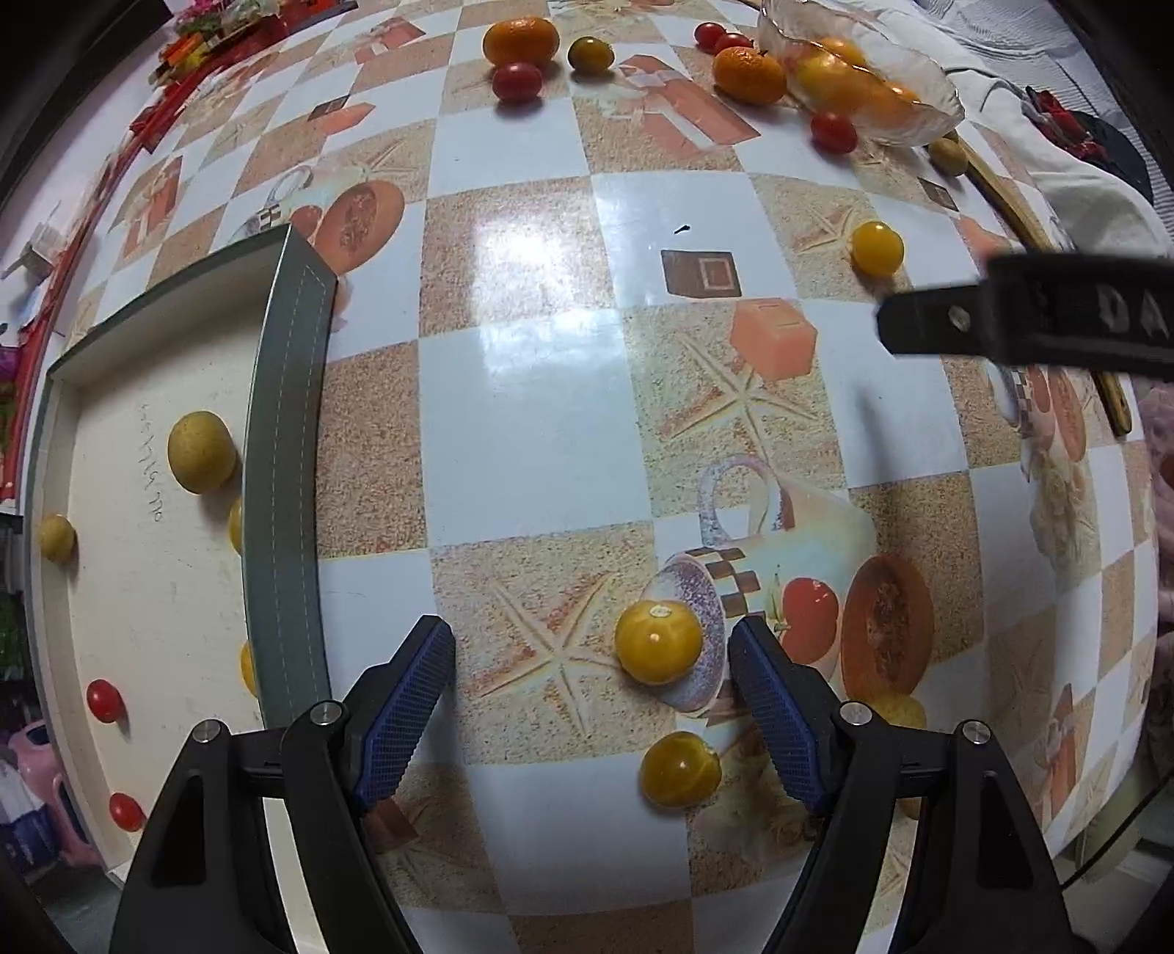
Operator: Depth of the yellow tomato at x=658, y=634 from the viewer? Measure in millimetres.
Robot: 103 mm
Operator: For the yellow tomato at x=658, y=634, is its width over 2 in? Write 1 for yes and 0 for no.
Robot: 0
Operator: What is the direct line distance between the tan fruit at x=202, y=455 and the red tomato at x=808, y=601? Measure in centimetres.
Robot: 19.1 cm
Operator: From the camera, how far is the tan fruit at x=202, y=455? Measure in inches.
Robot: 4.0 in
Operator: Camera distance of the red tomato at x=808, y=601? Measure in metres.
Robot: 0.121 m
